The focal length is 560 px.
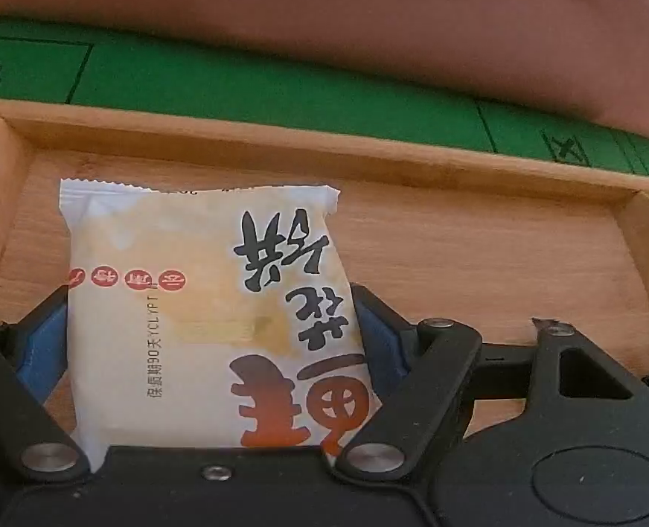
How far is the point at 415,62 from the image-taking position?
0.306 meters

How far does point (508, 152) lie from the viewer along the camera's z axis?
30.6 cm

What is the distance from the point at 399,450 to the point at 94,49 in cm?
28.0

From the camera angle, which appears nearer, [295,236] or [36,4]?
[295,236]

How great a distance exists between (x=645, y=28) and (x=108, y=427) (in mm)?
429

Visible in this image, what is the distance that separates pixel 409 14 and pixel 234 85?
11.5 centimetres

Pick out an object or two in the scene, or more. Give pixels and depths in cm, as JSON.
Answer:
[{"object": "white packet", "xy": [212, 289], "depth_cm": 13.9}, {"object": "tray", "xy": [294, 147], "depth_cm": 22.5}]

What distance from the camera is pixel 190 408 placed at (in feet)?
0.382

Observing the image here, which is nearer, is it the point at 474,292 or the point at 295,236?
the point at 295,236

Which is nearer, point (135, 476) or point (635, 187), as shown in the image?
point (135, 476)

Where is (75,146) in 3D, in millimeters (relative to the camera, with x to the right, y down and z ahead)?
(-101, -47, 207)

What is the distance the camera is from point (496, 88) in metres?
0.322

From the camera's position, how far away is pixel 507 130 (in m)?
0.317

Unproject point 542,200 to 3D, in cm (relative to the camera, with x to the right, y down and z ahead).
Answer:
(11.2, -2.7, 26.7)

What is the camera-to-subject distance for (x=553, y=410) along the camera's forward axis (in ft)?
0.248

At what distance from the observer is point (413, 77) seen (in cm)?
31.1

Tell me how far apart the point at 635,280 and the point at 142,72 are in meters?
0.282

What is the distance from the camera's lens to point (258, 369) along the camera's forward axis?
127 mm
